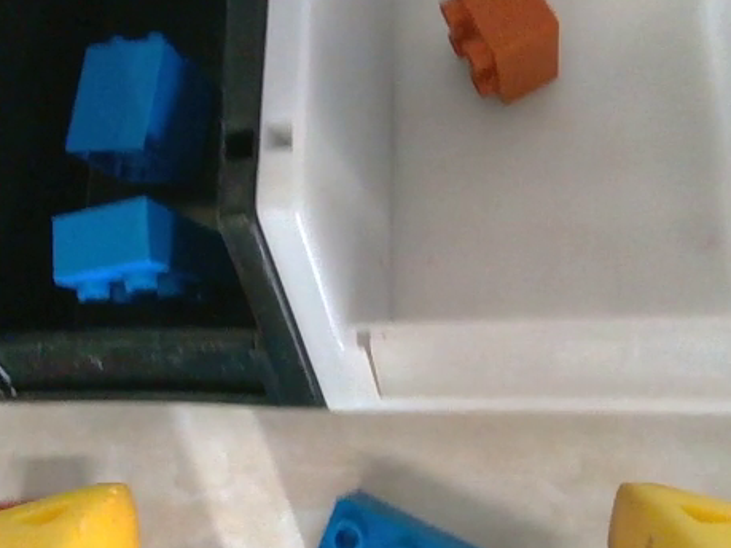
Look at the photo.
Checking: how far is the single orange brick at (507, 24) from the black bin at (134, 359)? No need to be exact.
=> 140mm
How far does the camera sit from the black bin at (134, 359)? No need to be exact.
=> 179mm
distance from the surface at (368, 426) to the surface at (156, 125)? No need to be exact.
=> 118mm
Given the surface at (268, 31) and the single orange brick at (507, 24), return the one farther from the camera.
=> the single orange brick at (507, 24)
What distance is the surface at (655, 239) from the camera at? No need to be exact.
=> 180mm
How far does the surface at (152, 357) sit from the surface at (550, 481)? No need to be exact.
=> 119mm
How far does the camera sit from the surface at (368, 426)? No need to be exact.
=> 196mm
